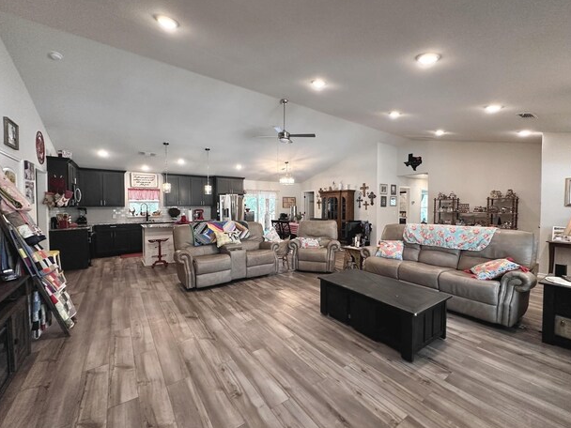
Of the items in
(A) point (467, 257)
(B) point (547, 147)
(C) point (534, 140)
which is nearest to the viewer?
(A) point (467, 257)

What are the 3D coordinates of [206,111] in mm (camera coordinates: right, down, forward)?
(-1518, -1976, 4888)

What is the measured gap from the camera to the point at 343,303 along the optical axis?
284 cm

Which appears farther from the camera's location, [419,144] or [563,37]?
[419,144]

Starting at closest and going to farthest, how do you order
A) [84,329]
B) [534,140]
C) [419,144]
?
[84,329] → [534,140] → [419,144]

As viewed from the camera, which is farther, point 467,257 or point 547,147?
point 547,147

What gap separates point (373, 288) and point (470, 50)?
234cm

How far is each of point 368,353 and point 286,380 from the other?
820 mm

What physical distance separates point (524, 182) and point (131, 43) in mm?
7788

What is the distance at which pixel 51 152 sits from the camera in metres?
5.24

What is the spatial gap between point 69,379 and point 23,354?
1.87ft

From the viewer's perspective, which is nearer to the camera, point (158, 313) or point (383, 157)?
point (158, 313)

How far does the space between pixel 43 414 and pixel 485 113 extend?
557 centimetres

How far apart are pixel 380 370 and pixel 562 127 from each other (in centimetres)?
479

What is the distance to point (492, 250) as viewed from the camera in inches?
127

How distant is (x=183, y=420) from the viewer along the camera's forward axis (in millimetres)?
1594

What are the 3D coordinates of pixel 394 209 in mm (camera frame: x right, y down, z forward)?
(3592, -137, 8211)

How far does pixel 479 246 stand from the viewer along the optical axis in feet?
10.9

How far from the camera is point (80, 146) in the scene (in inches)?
224

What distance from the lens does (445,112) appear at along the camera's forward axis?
382cm

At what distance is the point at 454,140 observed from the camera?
20.9 ft

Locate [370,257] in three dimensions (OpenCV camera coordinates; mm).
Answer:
(1399, 717, 4124)

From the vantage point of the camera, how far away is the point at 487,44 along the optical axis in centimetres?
196
